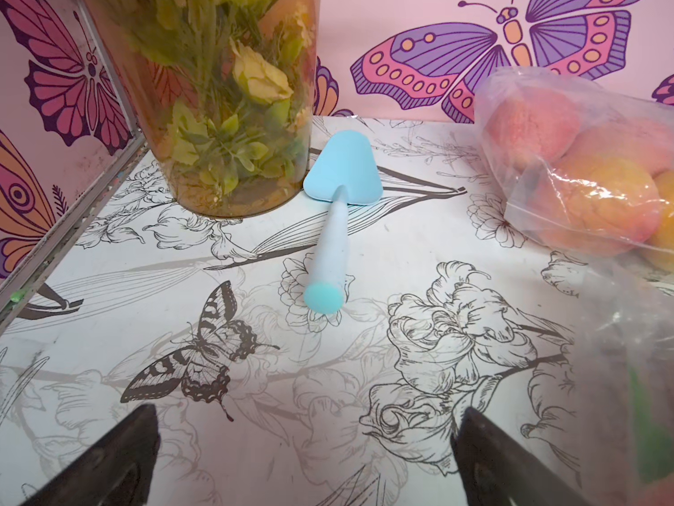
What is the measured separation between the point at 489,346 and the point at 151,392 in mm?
205

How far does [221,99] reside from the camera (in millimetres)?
196

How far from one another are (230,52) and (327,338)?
0.584ft

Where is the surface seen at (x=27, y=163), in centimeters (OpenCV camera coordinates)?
(-30.3, -8.2, 26.5)

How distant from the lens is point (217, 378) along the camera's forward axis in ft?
0.567

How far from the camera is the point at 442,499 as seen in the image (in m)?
0.148

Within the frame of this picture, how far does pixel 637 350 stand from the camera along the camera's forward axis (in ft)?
0.680

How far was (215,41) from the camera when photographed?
6.81 inches

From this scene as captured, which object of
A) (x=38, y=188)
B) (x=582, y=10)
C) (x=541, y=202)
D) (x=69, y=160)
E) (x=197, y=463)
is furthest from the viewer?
(x=582, y=10)

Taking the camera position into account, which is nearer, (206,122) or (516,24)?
(206,122)

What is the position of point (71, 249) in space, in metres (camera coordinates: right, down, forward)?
(-0.215, -0.003, 0.224)

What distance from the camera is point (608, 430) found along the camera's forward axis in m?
0.175

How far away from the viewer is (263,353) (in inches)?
7.28

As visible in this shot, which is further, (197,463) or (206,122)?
(206,122)

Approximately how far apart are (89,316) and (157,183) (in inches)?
5.42

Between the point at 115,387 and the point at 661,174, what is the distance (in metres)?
0.384

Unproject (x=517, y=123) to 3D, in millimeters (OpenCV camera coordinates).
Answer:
(144, -98, 259)

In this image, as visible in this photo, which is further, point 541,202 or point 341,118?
point 341,118

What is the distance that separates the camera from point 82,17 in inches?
12.44

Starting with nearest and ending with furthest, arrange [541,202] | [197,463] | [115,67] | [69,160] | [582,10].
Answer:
[197,463], [115,67], [541,202], [69,160], [582,10]

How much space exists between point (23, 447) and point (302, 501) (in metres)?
0.147

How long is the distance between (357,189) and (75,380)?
0.237m

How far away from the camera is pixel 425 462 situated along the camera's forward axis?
0.157m
